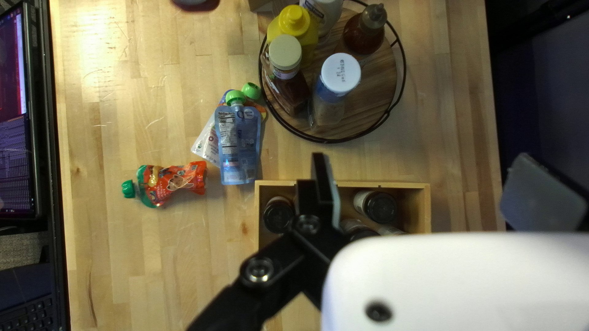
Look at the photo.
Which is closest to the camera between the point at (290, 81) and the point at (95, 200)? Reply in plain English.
The point at (290, 81).
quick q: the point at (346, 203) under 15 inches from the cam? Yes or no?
No.
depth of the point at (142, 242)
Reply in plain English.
Depth: 21.6 inches.
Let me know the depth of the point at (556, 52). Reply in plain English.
Roughly 24.9 inches.
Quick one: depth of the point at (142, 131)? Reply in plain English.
About 21.8 inches.
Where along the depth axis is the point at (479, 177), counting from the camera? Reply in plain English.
Estimated at 22.5 inches.
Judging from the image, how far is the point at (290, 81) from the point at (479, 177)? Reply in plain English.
I get 15.3 inches.
